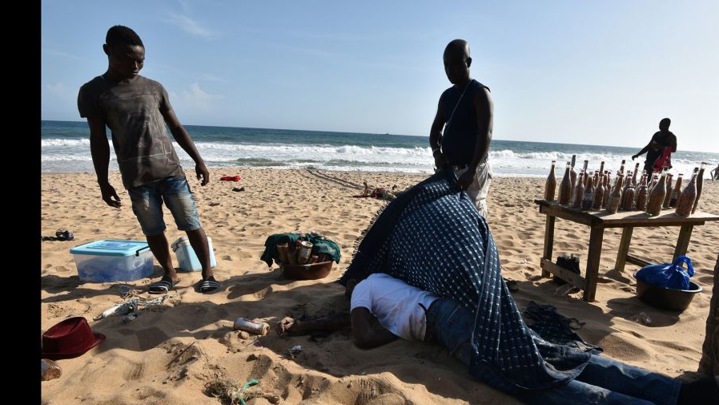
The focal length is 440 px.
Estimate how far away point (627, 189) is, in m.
3.84
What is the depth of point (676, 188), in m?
4.01
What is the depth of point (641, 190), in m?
3.88
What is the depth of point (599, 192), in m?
3.90
